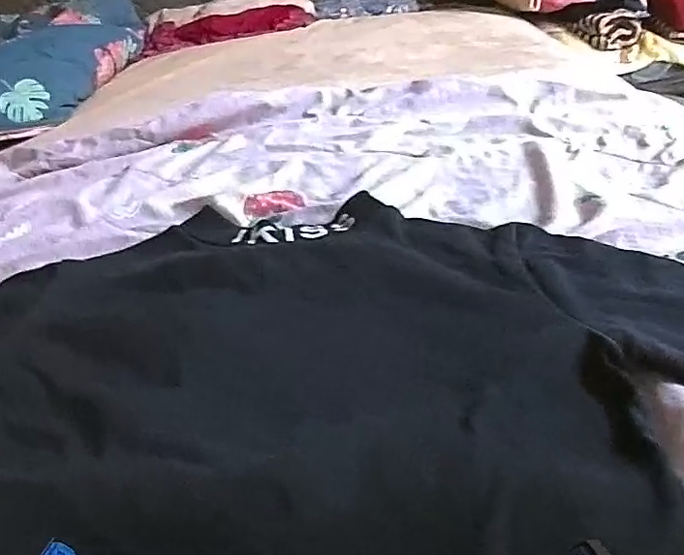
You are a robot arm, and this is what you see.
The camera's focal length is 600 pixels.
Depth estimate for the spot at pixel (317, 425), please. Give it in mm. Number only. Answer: 282
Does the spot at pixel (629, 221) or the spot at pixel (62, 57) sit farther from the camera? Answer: spot at pixel (62, 57)
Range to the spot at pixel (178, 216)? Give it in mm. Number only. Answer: 533
